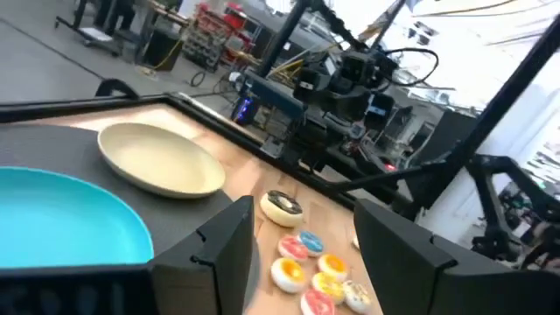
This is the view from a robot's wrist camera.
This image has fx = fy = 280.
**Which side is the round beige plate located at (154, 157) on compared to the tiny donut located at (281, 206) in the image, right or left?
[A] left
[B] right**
A

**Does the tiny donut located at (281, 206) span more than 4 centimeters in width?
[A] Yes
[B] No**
A

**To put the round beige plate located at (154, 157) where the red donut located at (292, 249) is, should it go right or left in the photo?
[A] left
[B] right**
B

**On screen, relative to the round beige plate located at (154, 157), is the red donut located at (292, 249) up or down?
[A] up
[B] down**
B

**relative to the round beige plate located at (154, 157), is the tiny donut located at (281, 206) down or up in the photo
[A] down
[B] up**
A

